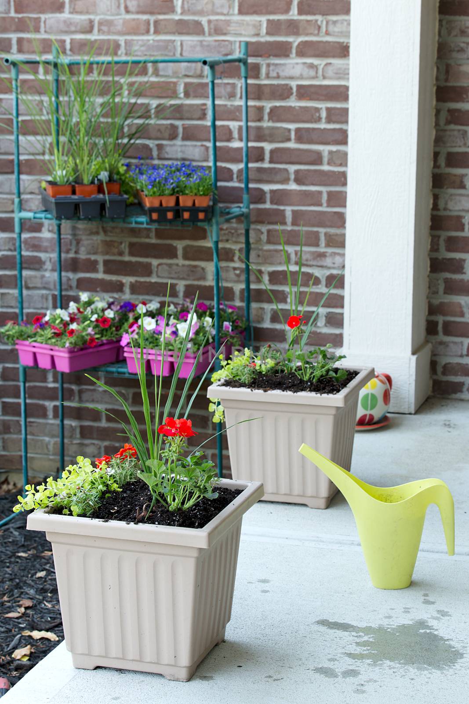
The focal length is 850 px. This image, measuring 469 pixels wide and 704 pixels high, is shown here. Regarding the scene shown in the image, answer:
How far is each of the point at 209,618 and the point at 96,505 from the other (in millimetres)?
254

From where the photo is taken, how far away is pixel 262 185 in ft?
11.1

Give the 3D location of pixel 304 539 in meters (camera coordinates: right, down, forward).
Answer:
(0.15, 0.41, 1.87)

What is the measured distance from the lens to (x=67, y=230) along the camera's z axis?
3633 mm

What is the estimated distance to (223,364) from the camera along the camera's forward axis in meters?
2.14

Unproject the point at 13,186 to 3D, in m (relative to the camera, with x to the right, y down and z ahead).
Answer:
(-0.96, -0.72, 3.67)

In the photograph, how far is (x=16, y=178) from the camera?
11.2 ft

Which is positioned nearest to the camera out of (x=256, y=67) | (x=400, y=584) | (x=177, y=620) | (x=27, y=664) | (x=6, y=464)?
(x=177, y=620)

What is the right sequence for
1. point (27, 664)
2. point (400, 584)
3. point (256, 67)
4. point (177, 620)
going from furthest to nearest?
point (256, 67), point (27, 664), point (400, 584), point (177, 620)

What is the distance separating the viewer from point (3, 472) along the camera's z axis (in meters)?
3.95

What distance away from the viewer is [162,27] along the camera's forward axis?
3.38 m

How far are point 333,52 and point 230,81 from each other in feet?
1.36

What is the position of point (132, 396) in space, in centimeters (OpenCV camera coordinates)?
(-45, 19, 372)

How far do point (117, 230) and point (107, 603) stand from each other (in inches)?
96.9

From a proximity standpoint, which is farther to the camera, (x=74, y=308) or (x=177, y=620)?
(x=74, y=308)

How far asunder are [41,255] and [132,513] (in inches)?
100

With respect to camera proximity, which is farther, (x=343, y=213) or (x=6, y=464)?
(x=6, y=464)

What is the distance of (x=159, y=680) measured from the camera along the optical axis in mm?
1308

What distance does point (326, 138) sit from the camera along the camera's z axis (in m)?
3.27

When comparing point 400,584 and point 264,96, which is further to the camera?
point 264,96

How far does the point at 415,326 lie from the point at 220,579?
6.03 ft

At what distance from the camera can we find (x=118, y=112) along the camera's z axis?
3.41 m

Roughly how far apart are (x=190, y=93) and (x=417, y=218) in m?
1.10
